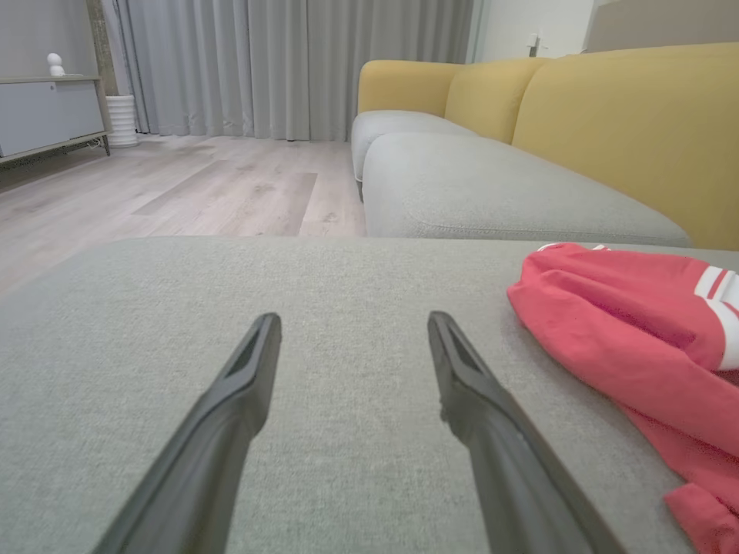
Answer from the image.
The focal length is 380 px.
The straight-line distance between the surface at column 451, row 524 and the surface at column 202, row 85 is 154 in.
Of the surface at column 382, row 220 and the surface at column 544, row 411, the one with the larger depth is the surface at column 382, row 220.
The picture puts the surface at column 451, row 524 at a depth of 6 in.
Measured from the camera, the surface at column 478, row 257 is 16 in away.
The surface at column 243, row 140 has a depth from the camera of 130 in.
